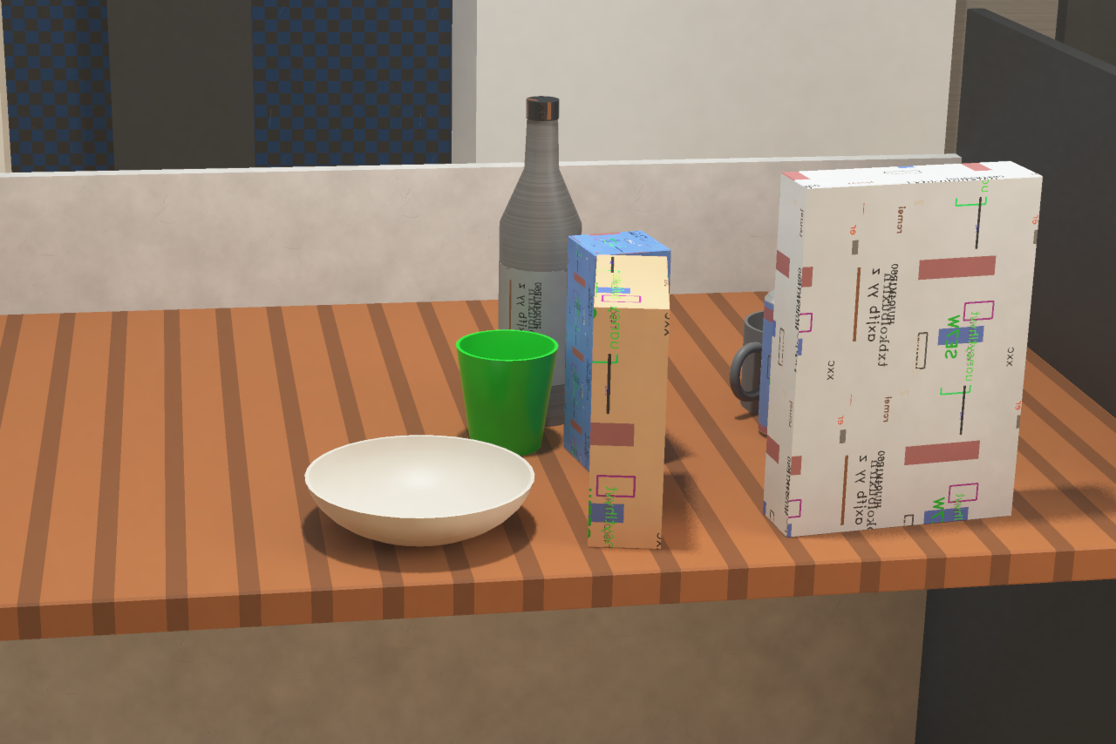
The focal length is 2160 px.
Q: How far away does the bowl at [419, 488] sit from the point where this was shot? Answer in a sentence.
A: The camera is 6.0 ft from the bowl at [419, 488].
Q: distance camera the cup at [506, 386]
Answer in a sentence.
A: The depth is 6.2 ft.
Q: Need depth of the box at [899, 345] from the camera. Tell me briefly.
A: Looks like 5.7 ft.
